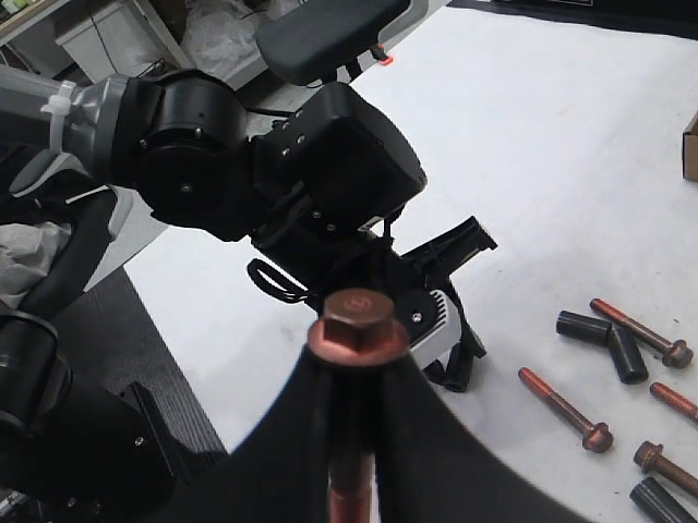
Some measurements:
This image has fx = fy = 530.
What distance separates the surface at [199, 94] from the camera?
approximately 286 mm

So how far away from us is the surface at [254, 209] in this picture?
approximately 296 mm

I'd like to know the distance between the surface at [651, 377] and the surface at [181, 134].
approximately 328 mm

